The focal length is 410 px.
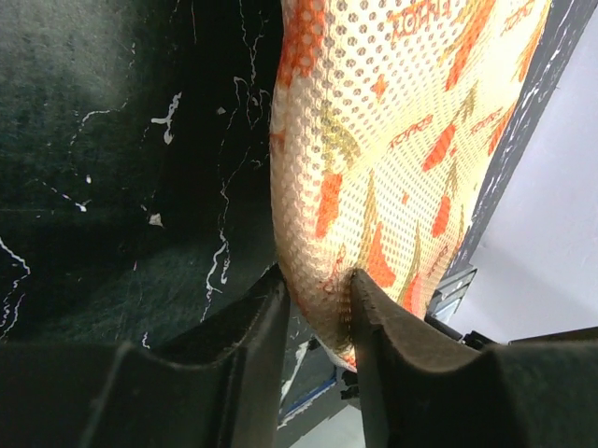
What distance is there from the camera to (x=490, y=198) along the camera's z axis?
1.773ft

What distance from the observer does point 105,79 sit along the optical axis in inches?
4.23

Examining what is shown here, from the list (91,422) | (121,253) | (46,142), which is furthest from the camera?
(121,253)

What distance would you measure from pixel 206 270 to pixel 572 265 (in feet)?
2.065

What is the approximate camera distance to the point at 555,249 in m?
0.608

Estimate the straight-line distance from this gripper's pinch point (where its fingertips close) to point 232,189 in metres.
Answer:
0.047

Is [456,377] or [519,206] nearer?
[456,377]

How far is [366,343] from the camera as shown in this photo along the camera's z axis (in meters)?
0.084

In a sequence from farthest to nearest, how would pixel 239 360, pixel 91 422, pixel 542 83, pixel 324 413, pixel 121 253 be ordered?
pixel 542 83
pixel 324 413
pixel 121 253
pixel 239 360
pixel 91 422

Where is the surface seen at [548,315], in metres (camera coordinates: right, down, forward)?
(0.402, 0.146, 0.618)

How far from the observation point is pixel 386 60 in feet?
0.353

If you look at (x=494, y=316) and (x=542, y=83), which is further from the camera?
(x=494, y=316)

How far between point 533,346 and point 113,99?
0.113 metres

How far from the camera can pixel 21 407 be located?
0.105 feet

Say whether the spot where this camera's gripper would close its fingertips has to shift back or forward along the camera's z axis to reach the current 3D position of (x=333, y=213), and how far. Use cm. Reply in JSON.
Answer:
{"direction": "back", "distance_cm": 2.6}

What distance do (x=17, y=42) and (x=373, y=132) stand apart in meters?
0.089

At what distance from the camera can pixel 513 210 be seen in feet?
2.111

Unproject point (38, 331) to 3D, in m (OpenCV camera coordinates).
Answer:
(-0.078, 0.032, 0.125)

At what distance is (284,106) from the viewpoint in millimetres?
106

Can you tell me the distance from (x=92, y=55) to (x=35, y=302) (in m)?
0.071

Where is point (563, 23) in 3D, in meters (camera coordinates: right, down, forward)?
(0.300, -0.227, 0.436)

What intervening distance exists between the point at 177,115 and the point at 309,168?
48 millimetres

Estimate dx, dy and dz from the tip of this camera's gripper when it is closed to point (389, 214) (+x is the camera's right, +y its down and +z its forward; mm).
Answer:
(28, -23, 6)

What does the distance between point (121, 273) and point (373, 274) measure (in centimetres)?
9.0

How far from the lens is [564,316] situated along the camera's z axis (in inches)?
23.79

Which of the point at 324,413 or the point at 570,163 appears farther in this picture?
the point at 570,163

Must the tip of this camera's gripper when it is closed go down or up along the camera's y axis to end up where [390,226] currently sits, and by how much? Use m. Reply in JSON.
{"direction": "up", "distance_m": 0.018}
